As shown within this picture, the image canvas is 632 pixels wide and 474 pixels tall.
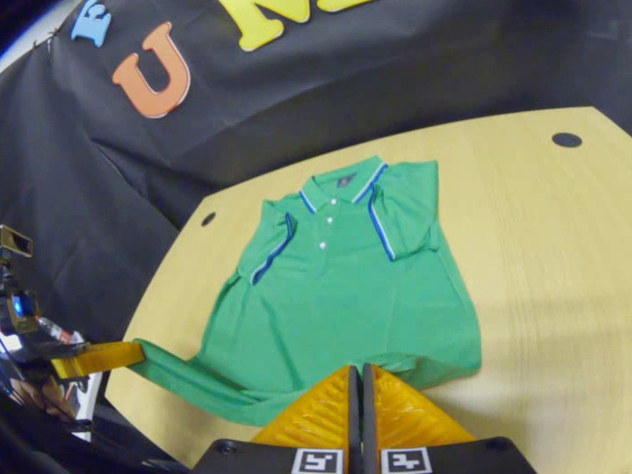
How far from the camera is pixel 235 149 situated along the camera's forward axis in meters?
0.740

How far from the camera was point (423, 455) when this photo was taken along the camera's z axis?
0.177ft

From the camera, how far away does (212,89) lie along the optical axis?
0.606m

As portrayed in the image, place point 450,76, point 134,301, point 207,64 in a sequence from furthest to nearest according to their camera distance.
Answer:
1. point 134,301
2. point 207,64
3. point 450,76

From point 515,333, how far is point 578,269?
0.107 m

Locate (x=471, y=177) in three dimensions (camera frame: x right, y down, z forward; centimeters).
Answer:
(23.0, -10.5, 38.1)

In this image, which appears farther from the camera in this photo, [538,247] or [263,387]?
[263,387]

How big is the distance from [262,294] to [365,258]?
6.51 inches

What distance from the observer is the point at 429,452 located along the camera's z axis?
2.15 inches

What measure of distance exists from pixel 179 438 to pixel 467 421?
1.254ft

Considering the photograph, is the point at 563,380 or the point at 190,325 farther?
the point at 190,325

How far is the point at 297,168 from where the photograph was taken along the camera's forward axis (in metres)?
0.701

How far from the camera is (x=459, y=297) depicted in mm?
264

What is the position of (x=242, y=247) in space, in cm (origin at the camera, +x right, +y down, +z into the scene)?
(-14.2, 2.2, 54.5)

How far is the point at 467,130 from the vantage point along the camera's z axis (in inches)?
18.97

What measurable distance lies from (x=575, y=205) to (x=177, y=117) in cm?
90.5

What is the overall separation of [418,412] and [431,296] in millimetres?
214

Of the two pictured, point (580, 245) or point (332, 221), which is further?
point (332, 221)

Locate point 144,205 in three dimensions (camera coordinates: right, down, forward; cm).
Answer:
(-63.1, -13.6, 92.2)

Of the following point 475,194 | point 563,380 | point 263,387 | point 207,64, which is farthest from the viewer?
point 207,64

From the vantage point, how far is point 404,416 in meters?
0.085

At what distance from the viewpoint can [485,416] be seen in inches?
6.56

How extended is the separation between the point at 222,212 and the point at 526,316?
699 mm
